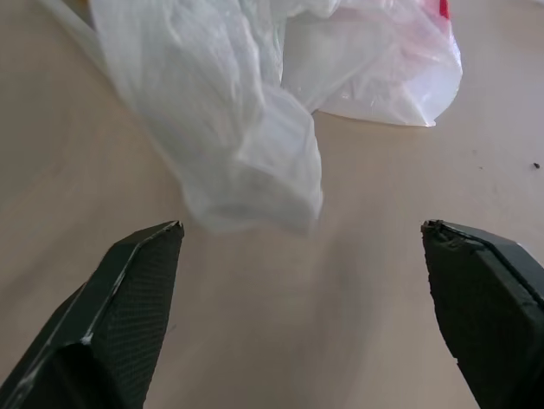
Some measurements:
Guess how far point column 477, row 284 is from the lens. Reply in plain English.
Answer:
The camera sees point column 477, row 284 at a depth of 3 in.
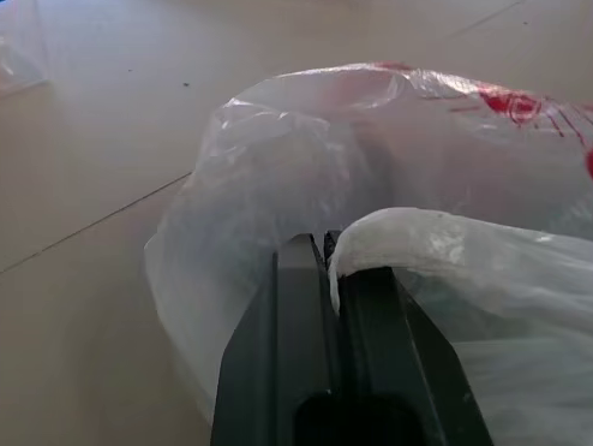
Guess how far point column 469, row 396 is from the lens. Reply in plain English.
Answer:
The camera sees point column 469, row 396 at a depth of 2 in.
